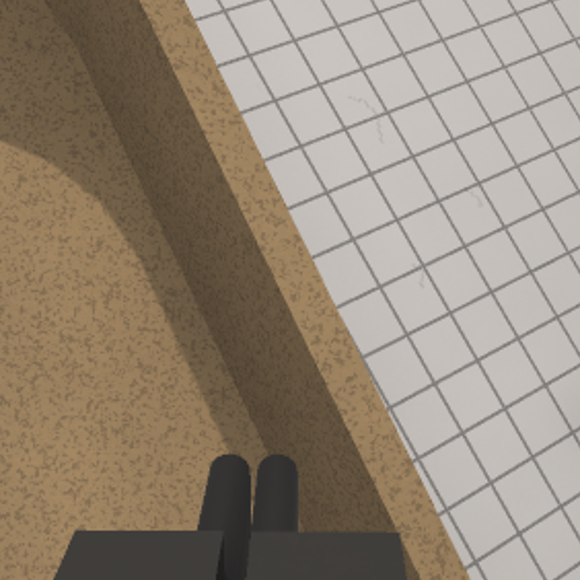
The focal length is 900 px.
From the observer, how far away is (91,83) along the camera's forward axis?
0.187m

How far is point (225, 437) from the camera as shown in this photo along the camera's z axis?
0.557ft

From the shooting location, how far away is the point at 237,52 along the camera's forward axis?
0.203 m

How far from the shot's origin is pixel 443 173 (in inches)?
8.14

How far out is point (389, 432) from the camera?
0.436ft

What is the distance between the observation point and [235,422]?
0.562ft

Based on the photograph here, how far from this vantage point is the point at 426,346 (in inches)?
7.52

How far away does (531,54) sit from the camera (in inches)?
8.88
